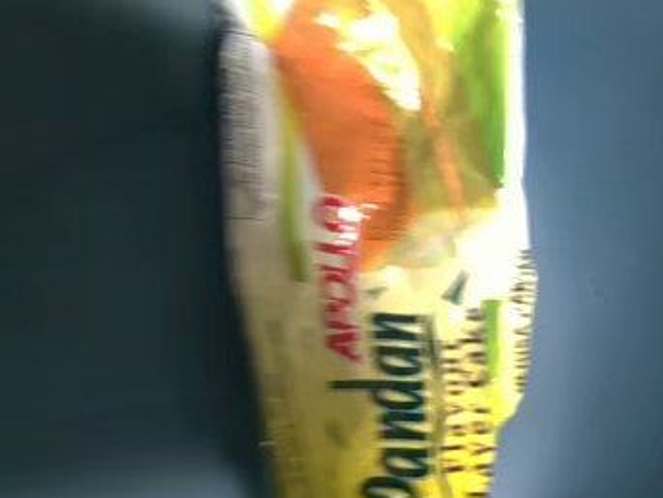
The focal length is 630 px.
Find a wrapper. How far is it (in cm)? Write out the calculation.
Location: (387, 275)
Opposite edges: (244, 321), (533, 303)
Apparent size = √((533 − 244)² + (321 − 303)²) = 290 px
True size ≈ 5.6 cm
Depth = focal length × true size / apparent size = 630 × 5.6 / 290 = 12.2 cm
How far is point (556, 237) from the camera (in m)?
0.128
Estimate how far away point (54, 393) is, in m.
0.123
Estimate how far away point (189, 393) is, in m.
0.128
